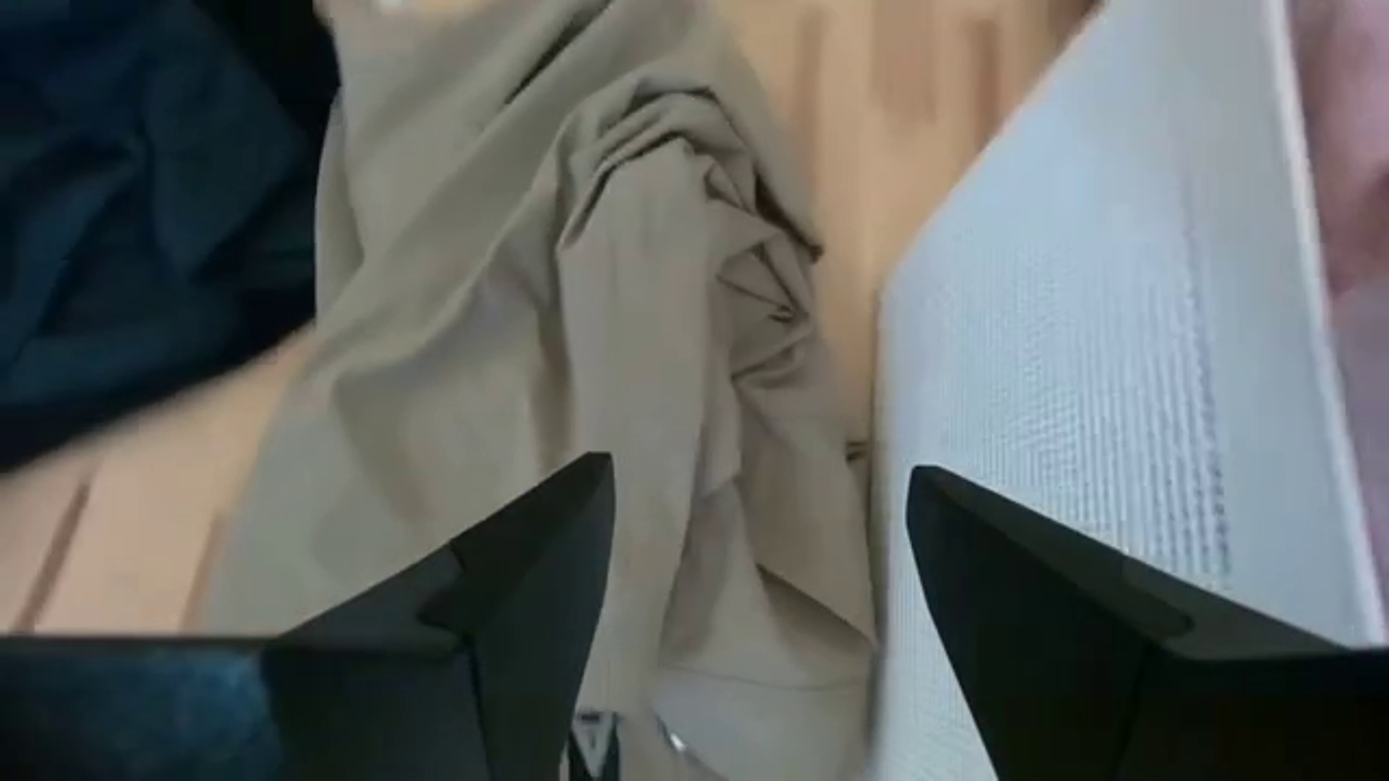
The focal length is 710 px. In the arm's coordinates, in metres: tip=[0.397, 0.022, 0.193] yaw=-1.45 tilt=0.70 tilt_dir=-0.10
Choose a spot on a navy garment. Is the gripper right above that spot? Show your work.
Navy garment: at (157, 150)
Going straight down, the gripper lands at: (655, 572)
Offset right in the picture ≈ -0.181 m
Offset up in the picture ≈ 0.141 m
Picture right, in the arm's axes = (cos(yaw), sin(yaw)) = (cos(-1.45), sin(-1.45)) = (0.121, -0.993)
Picture up, in the arm's axes = (-sin(yaw), cos(yaw)) = (0.993, 0.121)
Move = offset right × picture right + offset up × picture up = -0.181 × (0.121, -0.993) + 0.141 × (0.993, 0.121) = (0.118, 0.197) m
Target = tip + move = (0.397, 0.022) + (0.118, 0.197) = (0.515, 0.219) m
Length of the move = √(0.118² + 0.197²) = 0.230 m
Lined up (within 0.02 m)? 0.230 ≥ 0.02, so no
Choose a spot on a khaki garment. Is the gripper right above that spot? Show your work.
Khaki garment: at (567, 241)
Going straight down, the gripper lands at: (655, 572)
Offset right in the picture ≈ -0.036 m
Offset up in the picture ≈ 0.110 m
Picture right, in the arm's axes = (cos(yaw), sin(yaw)) = (cos(-1.45), sin(-1.45)) = (0.121, -0.993)
Picture up, in the arm's axes = (-sin(yaw), cos(yaw)) = (0.993, 0.121)
Move = offset right × picture right + offset up × picture up = -0.036 × (0.121, -0.993) + 0.110 × (0.993, 0.121) = (0.105, 0.049) m
Target = tip + move = (0.397, 0.022) + (0.105, 0.049) = (0.502, 0.071) m
Length of the move = √(0.105² + 0.049²) = 0.116 m
Lined up (within 0.02 m)? 0.116 ≥ 0.02, so no
